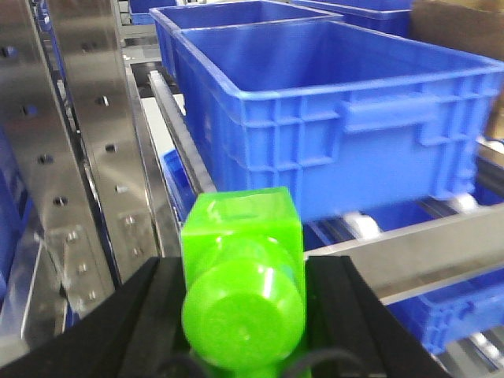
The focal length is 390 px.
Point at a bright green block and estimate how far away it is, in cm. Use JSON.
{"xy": [244, 315], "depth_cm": 8.9}
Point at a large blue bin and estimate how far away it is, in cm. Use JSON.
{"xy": [354, 117], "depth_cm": 38.1}
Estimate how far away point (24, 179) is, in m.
0.363
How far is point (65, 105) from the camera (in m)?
0.370
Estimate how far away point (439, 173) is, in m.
0.469
